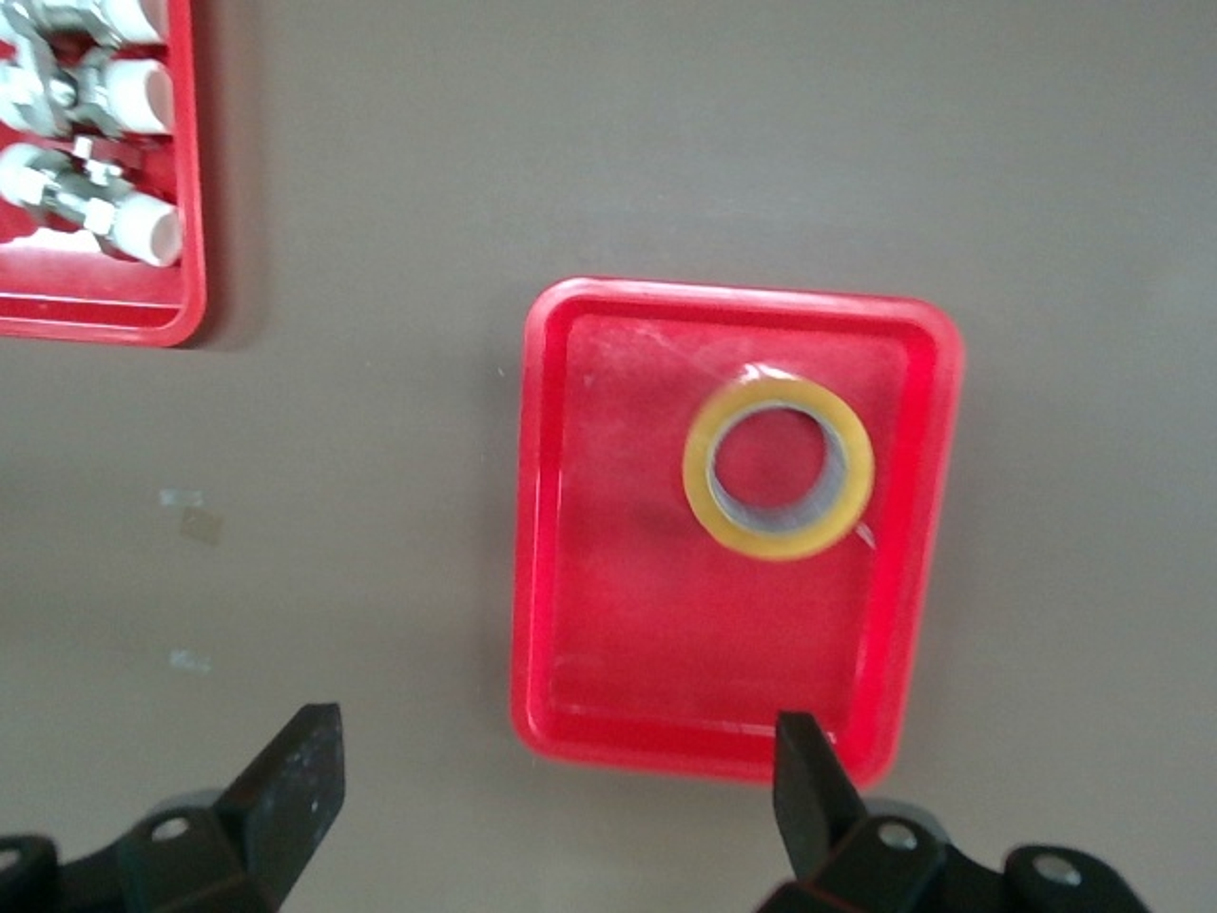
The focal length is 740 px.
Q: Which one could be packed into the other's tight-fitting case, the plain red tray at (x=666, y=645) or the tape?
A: the tape
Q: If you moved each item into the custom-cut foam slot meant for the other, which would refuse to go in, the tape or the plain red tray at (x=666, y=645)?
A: the plain red tray
